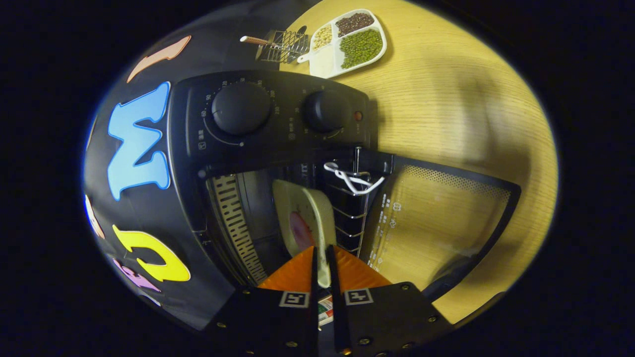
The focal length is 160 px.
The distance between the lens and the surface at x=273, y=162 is 10.4 cm.
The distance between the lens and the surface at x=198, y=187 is 8.2 cm.
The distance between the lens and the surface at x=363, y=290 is 6.2 cm.
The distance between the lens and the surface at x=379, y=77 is 13.1 cm.
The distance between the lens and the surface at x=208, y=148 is 7.6 cm.
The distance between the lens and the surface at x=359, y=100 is 12.8 cm.
